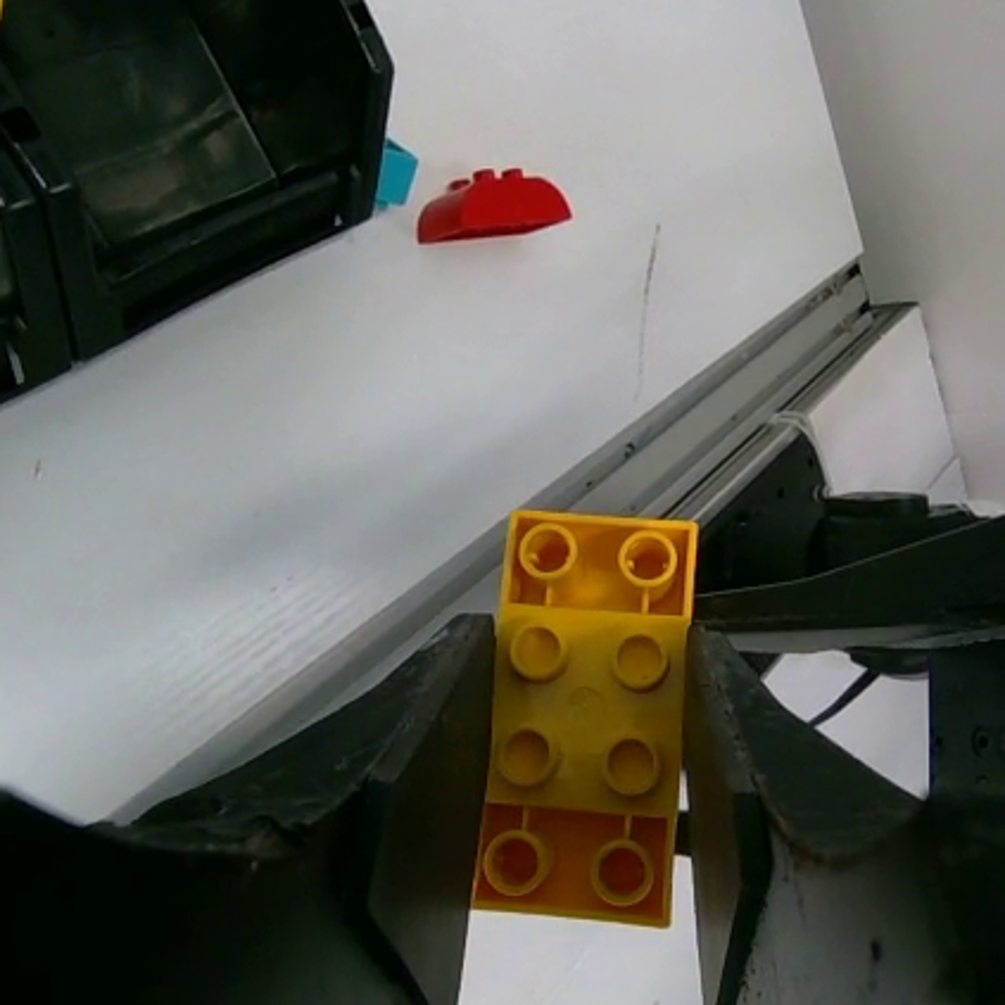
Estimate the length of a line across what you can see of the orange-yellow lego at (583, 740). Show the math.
True size ≈ 6.3 cm
Endpoints: (570, 916), (601, 518)
Size in the image = √((601 − 570)² + (916 − 518)²) = 399 px
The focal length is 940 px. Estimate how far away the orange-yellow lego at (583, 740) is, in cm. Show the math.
Distance from the camera = focal length × true size / size in the image = 940 × 6.3 / 399 = 14.8 cm
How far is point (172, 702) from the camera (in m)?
0.323
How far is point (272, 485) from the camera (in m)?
0.349
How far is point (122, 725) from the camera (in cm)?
31.2
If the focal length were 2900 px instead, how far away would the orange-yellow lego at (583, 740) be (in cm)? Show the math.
Distance from the camera = focal length × true size / size in the image = 2900 × 6.3 / 399 = 45.8 cm
